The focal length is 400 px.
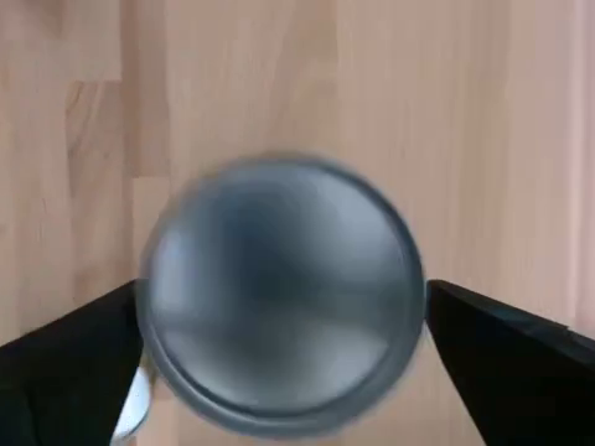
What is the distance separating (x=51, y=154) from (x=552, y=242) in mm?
434

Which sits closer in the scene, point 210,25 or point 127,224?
point 210,25

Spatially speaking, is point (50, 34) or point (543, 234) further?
point (543, 234)

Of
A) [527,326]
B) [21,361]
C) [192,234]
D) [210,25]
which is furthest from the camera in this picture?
[210,25]

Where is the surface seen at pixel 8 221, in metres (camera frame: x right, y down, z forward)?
(-0.235, -0.002, 0.302)

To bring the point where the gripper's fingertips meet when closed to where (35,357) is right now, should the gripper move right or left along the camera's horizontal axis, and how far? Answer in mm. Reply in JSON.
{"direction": "left", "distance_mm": 40}

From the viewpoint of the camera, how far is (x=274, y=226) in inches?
4.21

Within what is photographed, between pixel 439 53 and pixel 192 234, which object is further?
pixel 439 53

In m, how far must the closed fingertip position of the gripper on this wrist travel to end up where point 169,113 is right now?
0.114

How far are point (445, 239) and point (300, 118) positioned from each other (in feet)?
0.299

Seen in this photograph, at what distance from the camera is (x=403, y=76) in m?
0.196

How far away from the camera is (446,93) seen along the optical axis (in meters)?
0.199

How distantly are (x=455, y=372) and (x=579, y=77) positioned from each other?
1.246 feet

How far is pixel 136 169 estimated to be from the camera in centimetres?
31.6

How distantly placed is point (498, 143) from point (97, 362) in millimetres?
199

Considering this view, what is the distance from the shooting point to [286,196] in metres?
0.108

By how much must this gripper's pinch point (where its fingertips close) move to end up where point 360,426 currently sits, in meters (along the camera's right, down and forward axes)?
(0.032, 0.081, 0.092)

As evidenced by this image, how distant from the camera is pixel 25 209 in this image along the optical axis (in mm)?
304

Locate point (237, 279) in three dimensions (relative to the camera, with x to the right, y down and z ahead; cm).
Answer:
(-1.6, 1.5, 10.4)

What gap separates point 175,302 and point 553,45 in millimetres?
406

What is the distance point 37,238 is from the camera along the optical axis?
12.04 inches

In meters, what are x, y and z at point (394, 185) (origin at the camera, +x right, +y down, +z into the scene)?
(0.045, -0.018, 0.197)

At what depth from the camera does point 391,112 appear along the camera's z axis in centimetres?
19.5

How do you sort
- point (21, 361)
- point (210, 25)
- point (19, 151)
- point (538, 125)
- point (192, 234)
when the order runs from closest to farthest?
point (21, 361) < point (192, 234) < point (210, 25) < point (19, 151) < point (538, 125)

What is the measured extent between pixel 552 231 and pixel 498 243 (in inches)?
8.29

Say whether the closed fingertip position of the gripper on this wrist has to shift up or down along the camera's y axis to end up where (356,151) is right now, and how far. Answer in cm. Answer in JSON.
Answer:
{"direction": "up", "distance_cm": 5.3}

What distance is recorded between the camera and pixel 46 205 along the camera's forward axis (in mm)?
306
